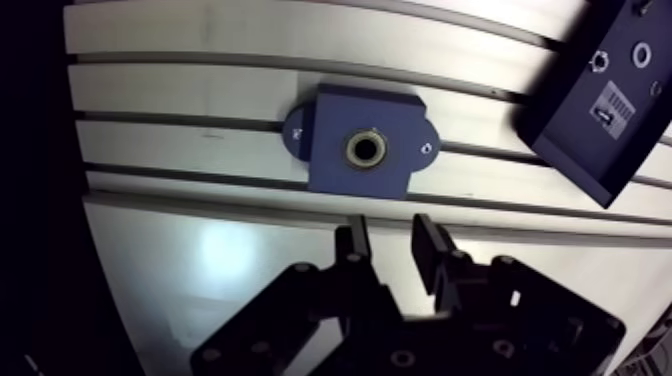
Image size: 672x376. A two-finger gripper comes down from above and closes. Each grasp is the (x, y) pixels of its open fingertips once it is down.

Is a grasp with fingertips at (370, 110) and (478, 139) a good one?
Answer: No

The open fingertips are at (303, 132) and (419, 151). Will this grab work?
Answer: Yes

